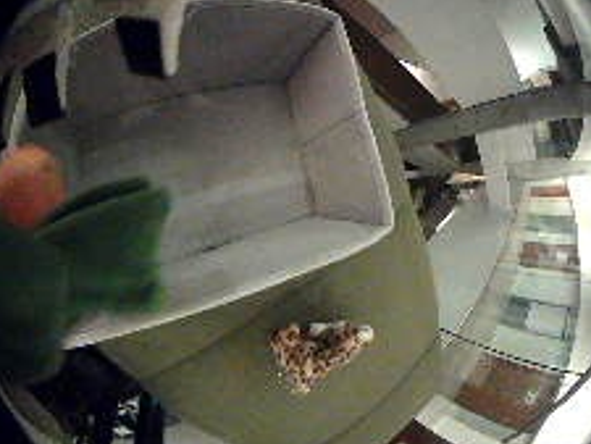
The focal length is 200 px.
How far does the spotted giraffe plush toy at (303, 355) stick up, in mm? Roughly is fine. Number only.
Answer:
111
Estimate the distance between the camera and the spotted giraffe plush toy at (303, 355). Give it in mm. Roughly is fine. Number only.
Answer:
247
